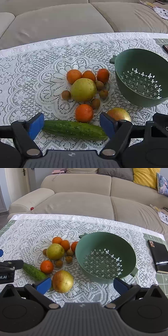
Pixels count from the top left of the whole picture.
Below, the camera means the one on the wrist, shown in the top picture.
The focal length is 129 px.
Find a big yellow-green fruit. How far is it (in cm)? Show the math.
Position in the image: (83, 89)
Opposite edges: (70, 94), (95, 86)
Size in the image = √((95 − 70)² + (94 − 86)²) = 26 px
Actual size ≈ 6.8 cm
Depth = focal length × actual size / size in the image = 129 × 6.8 / 26 = 33.7 cm
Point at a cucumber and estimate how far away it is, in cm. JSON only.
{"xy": [74, 130], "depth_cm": 26.8}
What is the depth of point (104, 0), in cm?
105.1
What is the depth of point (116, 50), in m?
0.495
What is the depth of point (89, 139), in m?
0.270
